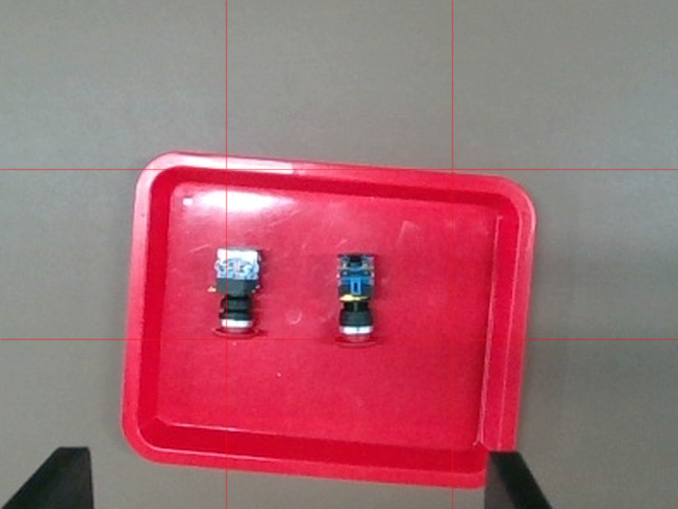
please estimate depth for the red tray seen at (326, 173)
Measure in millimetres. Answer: Around 556 millimeters.
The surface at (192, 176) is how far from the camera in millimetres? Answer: Roughly 571 millimeters.
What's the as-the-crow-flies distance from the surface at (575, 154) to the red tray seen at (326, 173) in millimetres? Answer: Looks like 218 millimeters.
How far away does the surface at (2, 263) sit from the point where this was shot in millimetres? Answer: 586 millimeters from the camera.
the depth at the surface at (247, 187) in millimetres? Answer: It's about 581 millimeters away.
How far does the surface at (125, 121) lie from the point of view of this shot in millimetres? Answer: Roughly 578 millimeters.
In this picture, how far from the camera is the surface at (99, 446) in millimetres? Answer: 598 millimeters from the camera.
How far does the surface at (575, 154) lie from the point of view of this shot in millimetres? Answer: That's 581 millimeters.
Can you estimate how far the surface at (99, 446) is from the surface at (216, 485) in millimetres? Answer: My estimate is 111 millimeters.
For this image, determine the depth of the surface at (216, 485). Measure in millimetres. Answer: That's 602 millimeters.
